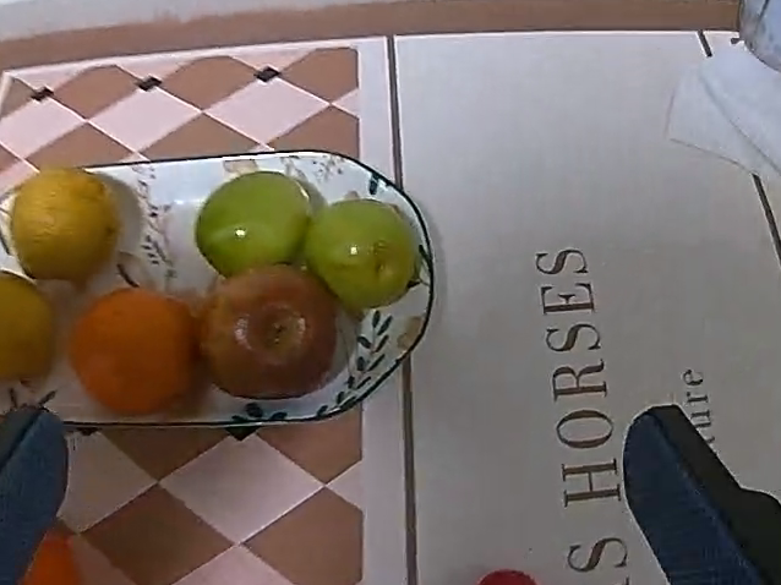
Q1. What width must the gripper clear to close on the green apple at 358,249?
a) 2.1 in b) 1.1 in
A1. a

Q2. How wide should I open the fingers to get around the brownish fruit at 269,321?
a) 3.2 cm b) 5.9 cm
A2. b

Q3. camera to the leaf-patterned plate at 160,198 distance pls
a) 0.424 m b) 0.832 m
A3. a

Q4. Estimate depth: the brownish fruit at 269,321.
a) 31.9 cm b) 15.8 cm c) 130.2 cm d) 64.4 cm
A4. a

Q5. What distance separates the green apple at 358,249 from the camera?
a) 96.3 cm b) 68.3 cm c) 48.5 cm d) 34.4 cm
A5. d

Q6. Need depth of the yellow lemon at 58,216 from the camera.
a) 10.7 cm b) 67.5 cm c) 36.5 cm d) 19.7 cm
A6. c

